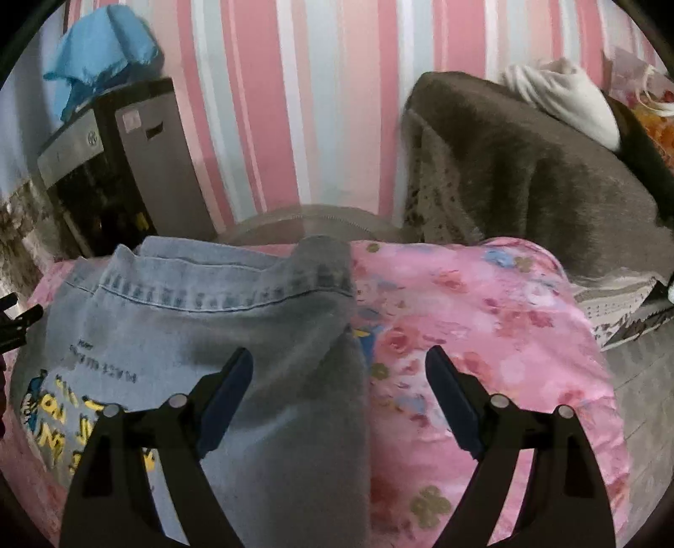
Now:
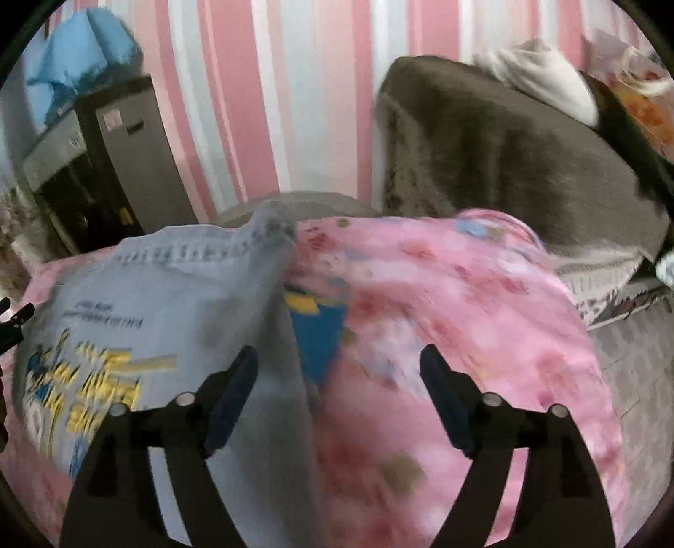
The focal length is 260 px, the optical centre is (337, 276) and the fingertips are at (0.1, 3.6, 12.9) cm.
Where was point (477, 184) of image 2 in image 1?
[507, 211]
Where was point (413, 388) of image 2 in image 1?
[445, 425]
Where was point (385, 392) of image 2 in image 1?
[416, 428]
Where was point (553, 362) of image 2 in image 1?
[574, 396]
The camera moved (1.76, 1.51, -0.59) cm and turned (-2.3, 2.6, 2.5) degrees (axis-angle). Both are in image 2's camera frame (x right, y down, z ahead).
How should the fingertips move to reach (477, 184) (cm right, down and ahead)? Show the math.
In image 1: (507, 211)
Lens distortion: too large to triangulate
Depth ≈ 27.0 cm
Right of the camera ≈ 17.2 cm
Down from the camera ≈ -11.4 cm
From the fingertips = (right, down, depth) - fingertips = (17.2, -11.4, 27.0) - (0.1, 3.6, 12.9) = (17.1, -15.0, 14.1) cm
Between the fingers? no
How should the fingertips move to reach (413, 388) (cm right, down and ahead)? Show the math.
In image 1: (445, 425)
Lens distortion: too large to triangulate
Depth ≈ 15.2 cm
Right of the camera ≈ 5.0 cm
Down from the camera ≈ 7.2 cm
From the fingertips = (right, down, depth) - fingertips = (5.0, 7.2, 15.2) - (0.1, 3.6, 12.9) = (4.9, 3.6, 2.3) cm
Between the fingers? no
